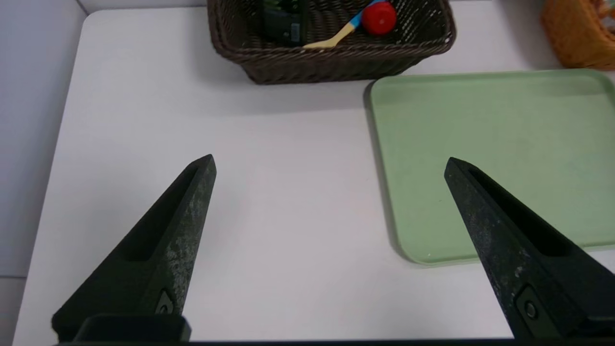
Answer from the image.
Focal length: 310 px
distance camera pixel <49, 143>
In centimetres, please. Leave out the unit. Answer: 42.4
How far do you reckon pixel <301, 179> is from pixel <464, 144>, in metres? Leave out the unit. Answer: 0.233
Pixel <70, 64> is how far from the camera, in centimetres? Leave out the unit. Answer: 46.9
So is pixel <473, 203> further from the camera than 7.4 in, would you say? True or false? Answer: false
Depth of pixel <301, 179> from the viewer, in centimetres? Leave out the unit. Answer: 40.4
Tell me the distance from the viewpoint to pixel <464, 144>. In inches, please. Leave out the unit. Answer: 16.9
